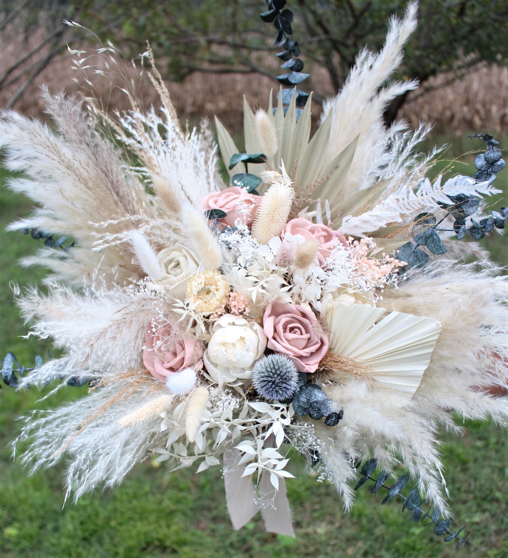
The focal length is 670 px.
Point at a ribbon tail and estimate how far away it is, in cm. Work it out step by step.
Pixel: (238, 491)
Edge pixels: (230, 450), (245, 524)
Size in the image = √((245 - 230)² + (524 - 450)²) = 76 px
True size ≈ 9.1 cm
Distance from the camera = focal length · true size / size in the image = 670 · 9.1 / 76 = 80.2 cm
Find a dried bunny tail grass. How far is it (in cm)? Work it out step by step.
Pixel: (201, 237)
Edge pixels: (184, 204), (216, 269)
Size in the image = √((216 - 184)² + (269 - 204)²) = 72 px
True size ≈ 6.7 cm
Distance from the camera = focal length · true size / size in the image = 670 · 6.7 / 72 = 62.3 cm
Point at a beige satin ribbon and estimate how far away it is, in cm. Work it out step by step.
Pixel: (250, 499)
Edge pixels: (224, 452), (293, 537)
Size in the image = √((293 - 224)² + (537 - 452)²) = 109 px
True size ≈ 13.1 cm
Distance from the camera = focal length · true size / size in the image = 670 · 13.1 / 109 = 80.5 cm
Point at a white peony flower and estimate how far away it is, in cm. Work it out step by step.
Pixel: (234, 349)
Edge pixels: (218, 386), (246, 320)
Size in the image = √((246 - 218)² + (386 - 320)²) = 72 px
True size ≈ 6.7 cm
Distance from the camera = focal length · true size / size in the image = 670 · 6.7 / 72 = 62.3 cm
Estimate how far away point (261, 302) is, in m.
0.651
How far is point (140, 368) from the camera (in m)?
0.673
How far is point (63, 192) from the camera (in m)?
0.686
